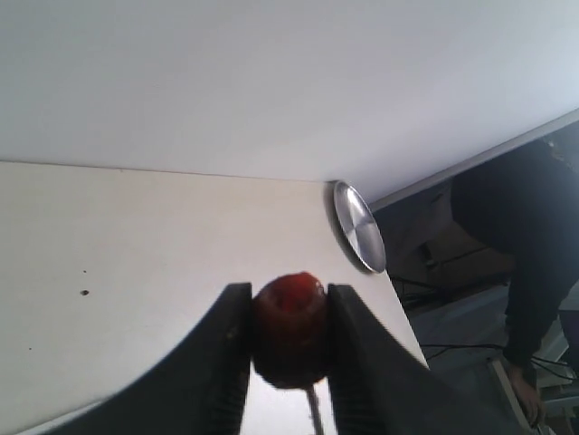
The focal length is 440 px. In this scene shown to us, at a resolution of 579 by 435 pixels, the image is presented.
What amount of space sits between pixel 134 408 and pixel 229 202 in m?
0.512

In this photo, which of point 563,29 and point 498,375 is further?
point 498,375

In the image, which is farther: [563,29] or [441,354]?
[441,354]

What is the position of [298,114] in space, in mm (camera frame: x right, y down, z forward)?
(12, -90, 488)

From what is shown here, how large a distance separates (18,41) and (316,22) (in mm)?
191

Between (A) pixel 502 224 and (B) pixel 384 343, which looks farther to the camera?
(A) pixel 502 224

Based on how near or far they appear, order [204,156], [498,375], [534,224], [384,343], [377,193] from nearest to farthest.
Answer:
[384,343]
[204,156]
[377,193]
[534,224]
[498,375]

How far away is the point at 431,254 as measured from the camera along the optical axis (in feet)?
11.168

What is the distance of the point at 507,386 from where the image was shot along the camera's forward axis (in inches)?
74.86

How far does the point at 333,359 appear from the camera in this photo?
4.14 inches

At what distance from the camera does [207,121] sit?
0.417 metres

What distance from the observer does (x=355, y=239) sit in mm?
889

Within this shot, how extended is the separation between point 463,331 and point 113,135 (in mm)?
2098

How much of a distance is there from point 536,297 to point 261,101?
1.402 metres

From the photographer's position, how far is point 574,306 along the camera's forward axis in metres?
1.951

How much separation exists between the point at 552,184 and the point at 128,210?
1.489m

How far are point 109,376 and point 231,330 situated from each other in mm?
295

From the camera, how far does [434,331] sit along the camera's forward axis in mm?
2198

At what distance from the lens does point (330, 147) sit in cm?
66.5

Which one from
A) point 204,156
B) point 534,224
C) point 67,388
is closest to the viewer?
point 67,388

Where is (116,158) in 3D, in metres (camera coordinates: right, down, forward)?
(-0.159, -0.036, 0.413)

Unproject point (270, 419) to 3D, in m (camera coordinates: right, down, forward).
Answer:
(-0.019, 0.228, 0.461)

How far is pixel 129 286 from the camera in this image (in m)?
0.386
